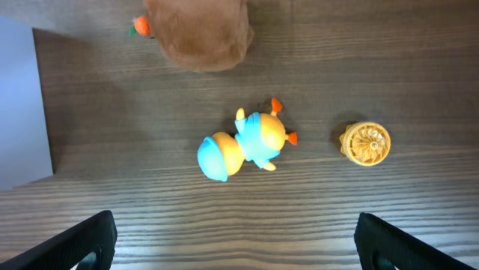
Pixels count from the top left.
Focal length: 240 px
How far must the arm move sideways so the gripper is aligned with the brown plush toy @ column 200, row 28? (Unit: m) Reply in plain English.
The left/right gap between the gripper fingers and the brown plush toy @ column 200, row 28 measures 0.033 m left.
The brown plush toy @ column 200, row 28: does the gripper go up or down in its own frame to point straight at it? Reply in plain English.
In the gripper's own frame, pointing straight at the brown plush toy @ column 200, row 28 requires the gripper to move up.
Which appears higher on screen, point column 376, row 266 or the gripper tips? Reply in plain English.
In the photo, the gripper tips appear higher than point column 376, row 266.
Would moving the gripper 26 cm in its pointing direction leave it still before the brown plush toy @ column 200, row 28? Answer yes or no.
no
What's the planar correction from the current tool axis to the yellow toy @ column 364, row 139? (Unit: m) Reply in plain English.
To line the gripper up with the yellow toy @ column 364, row 139 in its own frame, it should move 0.144 m right and 0.048 m down.
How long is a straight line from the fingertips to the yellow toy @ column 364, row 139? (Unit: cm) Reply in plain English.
Measured at the fingertips, my distance to the yellow toy @ column 364, row 139 is 23.3 cm.
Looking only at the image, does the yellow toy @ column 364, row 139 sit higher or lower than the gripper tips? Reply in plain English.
In the image, the yellow toy @ column 364, row 139 appears higher than the gripper tips.
